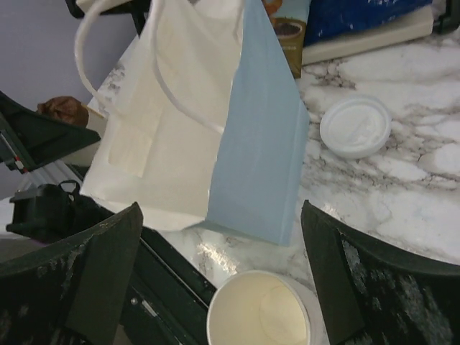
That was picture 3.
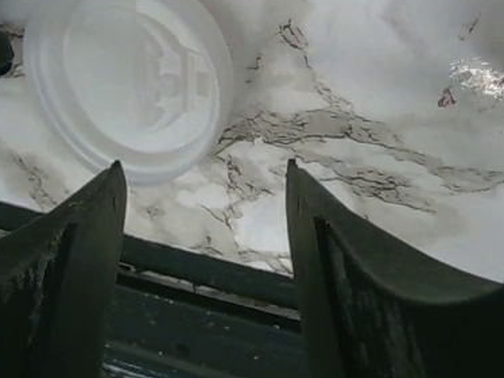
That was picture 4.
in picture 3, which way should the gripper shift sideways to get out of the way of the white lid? Left
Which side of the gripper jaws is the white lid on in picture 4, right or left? Left
